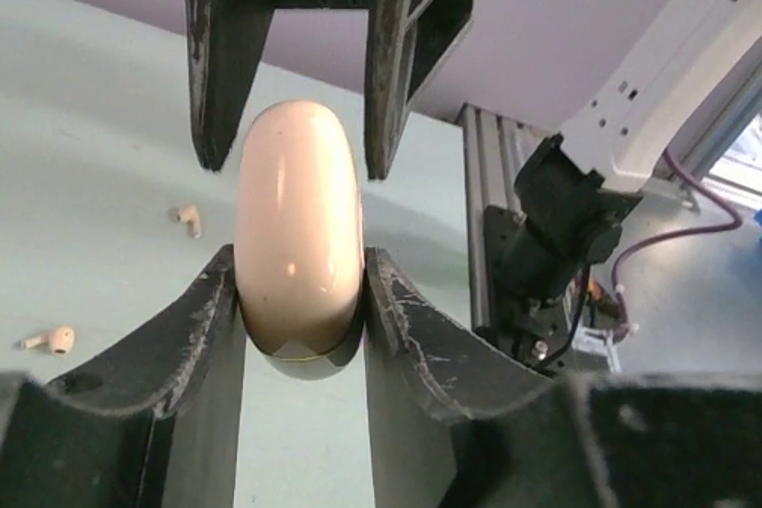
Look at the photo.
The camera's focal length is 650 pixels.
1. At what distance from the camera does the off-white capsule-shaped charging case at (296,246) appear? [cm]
around 11cm
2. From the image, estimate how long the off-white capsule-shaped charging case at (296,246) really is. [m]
around 0.05m
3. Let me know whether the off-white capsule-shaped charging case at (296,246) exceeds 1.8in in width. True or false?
false
